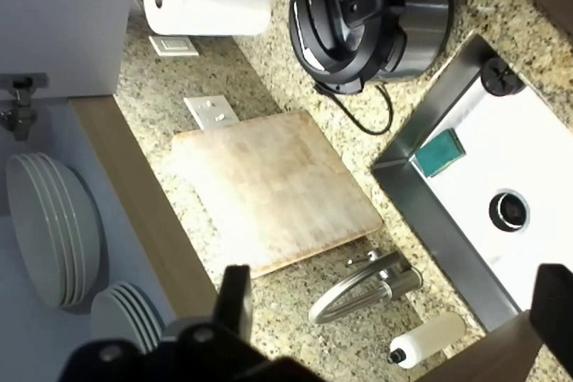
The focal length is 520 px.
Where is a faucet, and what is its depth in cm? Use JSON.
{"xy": [384, 265], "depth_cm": 88.6}
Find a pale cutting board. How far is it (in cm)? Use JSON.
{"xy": [286, 203], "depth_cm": 114.2}
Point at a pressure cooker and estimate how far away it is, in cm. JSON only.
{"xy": [369, 23], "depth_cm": 83.1}
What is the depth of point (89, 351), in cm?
10.6
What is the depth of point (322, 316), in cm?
95.2
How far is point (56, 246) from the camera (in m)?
0.692
